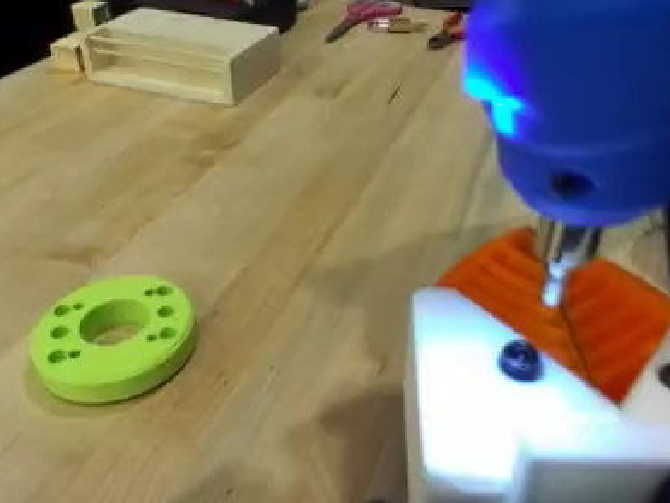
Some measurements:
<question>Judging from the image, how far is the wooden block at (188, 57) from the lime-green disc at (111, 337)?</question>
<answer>366 mm</answer>
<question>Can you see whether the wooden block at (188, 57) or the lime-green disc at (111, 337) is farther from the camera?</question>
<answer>the wooden block</answer>
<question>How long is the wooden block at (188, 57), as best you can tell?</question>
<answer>212 mm</answer>
